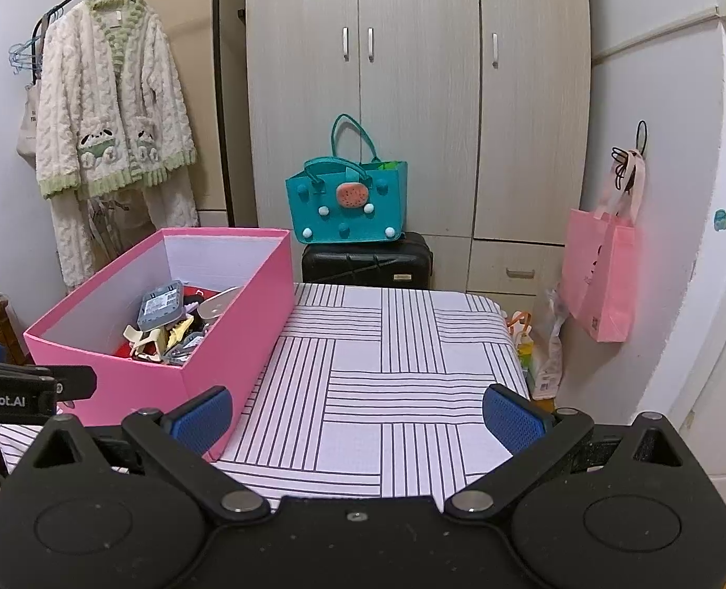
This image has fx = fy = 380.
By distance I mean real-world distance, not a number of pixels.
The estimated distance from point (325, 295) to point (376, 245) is 54 centimetres.
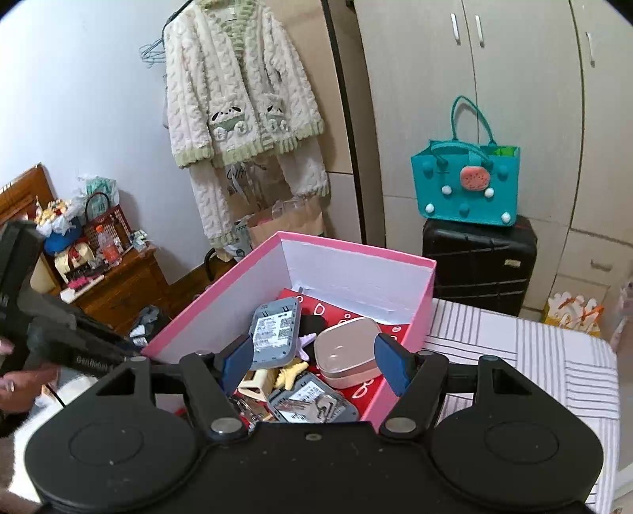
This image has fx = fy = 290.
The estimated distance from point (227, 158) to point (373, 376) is 87 centimetres.
